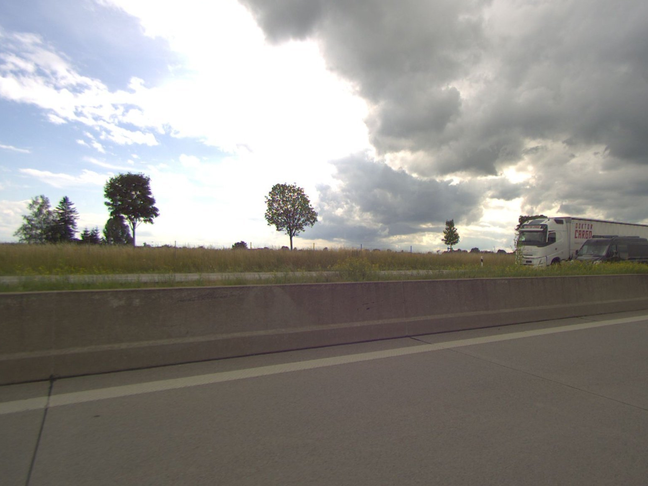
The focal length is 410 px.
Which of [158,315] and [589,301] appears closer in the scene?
[158,315]

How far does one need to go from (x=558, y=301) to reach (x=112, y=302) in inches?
354

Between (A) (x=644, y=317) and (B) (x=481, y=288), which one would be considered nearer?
(B) (x=481, y=288)

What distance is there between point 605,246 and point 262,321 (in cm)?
3004

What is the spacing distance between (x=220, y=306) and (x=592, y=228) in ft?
113

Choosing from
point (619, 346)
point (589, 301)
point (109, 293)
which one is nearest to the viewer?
point (109, 293)

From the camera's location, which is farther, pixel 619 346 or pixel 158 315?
pixel 619 346

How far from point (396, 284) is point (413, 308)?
20.7 inches

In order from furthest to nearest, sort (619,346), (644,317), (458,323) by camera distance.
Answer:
(644,317) > (458,323) > (619,346)

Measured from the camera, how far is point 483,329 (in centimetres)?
734

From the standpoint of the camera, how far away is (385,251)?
36.4 m

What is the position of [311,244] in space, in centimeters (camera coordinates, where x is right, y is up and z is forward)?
(-97, -10, 3298)

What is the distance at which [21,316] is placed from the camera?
4.49 m

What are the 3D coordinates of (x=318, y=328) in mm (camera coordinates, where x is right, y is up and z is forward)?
(-78, -1232, 6192)

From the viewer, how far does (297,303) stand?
607cm

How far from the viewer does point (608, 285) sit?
34.5 ft

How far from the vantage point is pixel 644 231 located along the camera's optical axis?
35.6m

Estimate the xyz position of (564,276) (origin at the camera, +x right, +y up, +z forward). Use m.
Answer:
(5.64, -0.75, 9.52)

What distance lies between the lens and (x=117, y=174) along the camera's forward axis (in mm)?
33214

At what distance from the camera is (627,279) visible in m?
11.0

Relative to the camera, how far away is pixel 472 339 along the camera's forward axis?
6536 millimetres

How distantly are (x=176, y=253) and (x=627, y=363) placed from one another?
26.1m

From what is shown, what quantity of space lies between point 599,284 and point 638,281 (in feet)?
6.54
